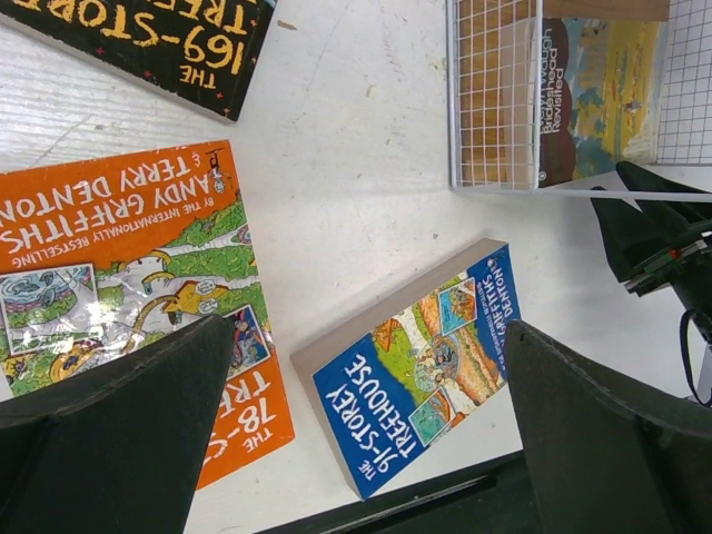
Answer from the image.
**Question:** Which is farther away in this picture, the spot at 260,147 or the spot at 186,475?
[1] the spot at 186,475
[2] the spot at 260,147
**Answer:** 2

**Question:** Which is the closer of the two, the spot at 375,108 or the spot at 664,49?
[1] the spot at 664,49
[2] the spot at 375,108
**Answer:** 2

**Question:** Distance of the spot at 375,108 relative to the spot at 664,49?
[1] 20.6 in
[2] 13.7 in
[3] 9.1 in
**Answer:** 2

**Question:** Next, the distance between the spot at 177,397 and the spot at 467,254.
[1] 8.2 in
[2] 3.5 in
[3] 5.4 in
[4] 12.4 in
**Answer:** 4

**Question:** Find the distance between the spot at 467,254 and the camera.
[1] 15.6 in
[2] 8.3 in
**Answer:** 1

